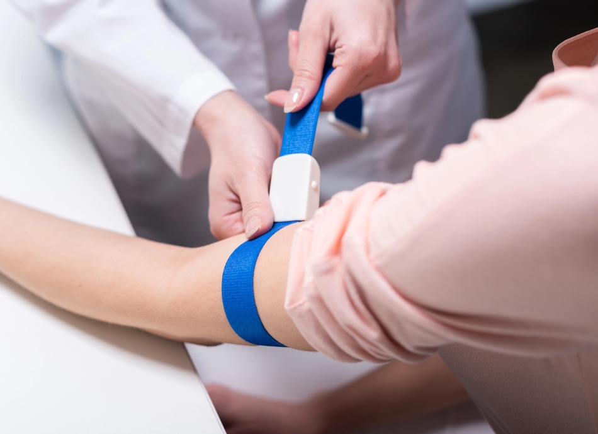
Operator: What's the distance to the white plastic clip seen at (294, 187) from the camera position?
Robot: 47.1 cm.
Operator: The spot at (262, 78) and the spot at (565, 363): which of them is farther from the lens?
Robot: The spot at (262, 78).
Operator: How far does the camera sit from the blue elastic strap seen at (252, 248)?
Robot: 43.0 cm.
Operator: Estimate depth: the spot at (385, 283).
Robot: 34.0 cm.
